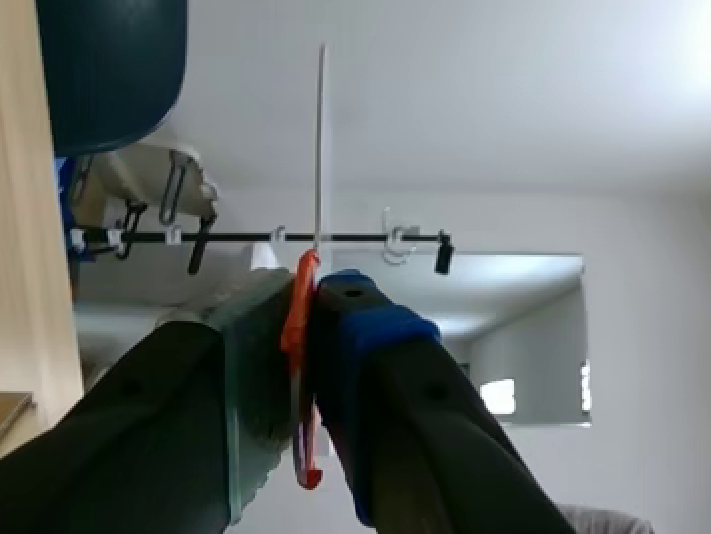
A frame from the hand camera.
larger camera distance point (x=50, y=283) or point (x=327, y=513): Point (x=327, y=513)
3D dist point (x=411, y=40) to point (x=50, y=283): 132 centimetres
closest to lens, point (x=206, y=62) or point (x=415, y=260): Point (x=206, y=62)
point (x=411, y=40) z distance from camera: 170 centimetres
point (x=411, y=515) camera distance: 8 centimetres
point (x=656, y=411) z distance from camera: 252 centimetres
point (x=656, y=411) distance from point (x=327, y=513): 112 centimetres
